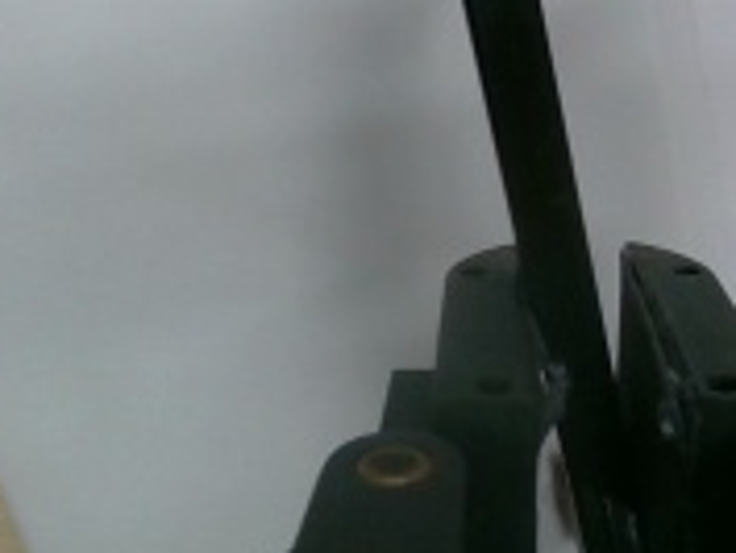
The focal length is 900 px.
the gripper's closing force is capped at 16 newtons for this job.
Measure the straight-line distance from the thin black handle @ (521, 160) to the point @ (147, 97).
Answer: About 6.2 cm
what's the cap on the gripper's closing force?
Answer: 16 newtons
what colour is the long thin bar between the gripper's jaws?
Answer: it's black.
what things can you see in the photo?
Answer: gripper jaws, a long bar, a plain surface
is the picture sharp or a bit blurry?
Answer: it's a bit blurry and low in detail.
